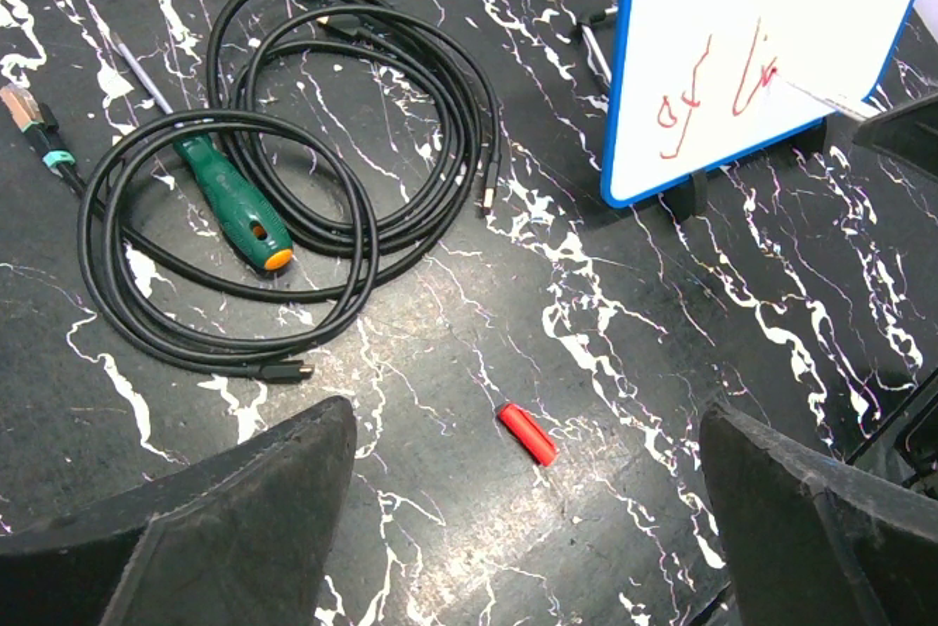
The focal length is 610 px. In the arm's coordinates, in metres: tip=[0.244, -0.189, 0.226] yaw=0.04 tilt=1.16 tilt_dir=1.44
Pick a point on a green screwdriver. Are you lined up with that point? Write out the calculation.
Green screwdriver: at (249, 218)
Where the gripper would land, going straight down: (394, 457)
Offset right in the image ≈ -0.085 m
Offset up in the image ≈ 0.118 m
Image right, in the arm's axes = (cos(yaw), sin(yaw)) = (cos(0.04), sin(0.04)) = (0.999, 0.040)
Image up, in the arm's axes = (-sin(yaw), cos(yaw)) = (-0.040, 0.999)
Move = offset right × image right + offset up × image up = -0.085 × (0.999, 0.040) + 0.118 × (-0.040, 0.999) = (-0.090, 0.114) m
Goal = tip + move = (0.244, -0.189) + (-0.090, 0.114) = (0.154, -0.075) m
Length of the move = √((-0.090)² + 0.114²) = 0.145 m
Lined up (within 0.02 m)? 0.145 ≥ 0.02, so no
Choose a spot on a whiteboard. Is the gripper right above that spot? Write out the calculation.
Whiteboard: at (713, 48)
Where the gripper would land, going straight down: (394, 457)
Offset right in the image ≈ 0.158 m
Offset up in the image ≈ 0.235 m
Image right, in the arm's axes = (cos(yaw), sin(yaw)) = (cos(0.04), sin(0.04)) = (0.999, 0.040)
Image up, in the arm's axes = (-sin(yaw), cos(yaw)) = (-0.040, 0.999)
Move = offset right × image right + offset up × image up = 0.158 × (0.999, 0.040) + 0.235 × (-0.040, 0.999) = (0.148, 0.241) m
Goal = tip + move = (0.244, -0.189) + (0.148, 0.241) = (0.392, 0.052) m
Length of the move = √(0.148² + 0.241²) = 0.283 m
Lined up (within 0.02 m)? 0.283 ≥ 0.02, so no
